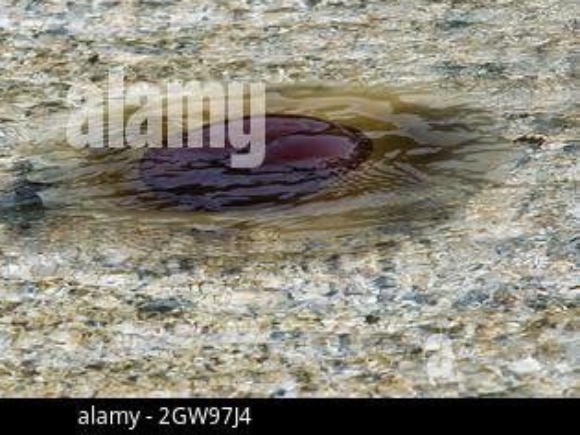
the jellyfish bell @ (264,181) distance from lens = 2.0 meters.
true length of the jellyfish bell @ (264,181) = 0.2 meters.
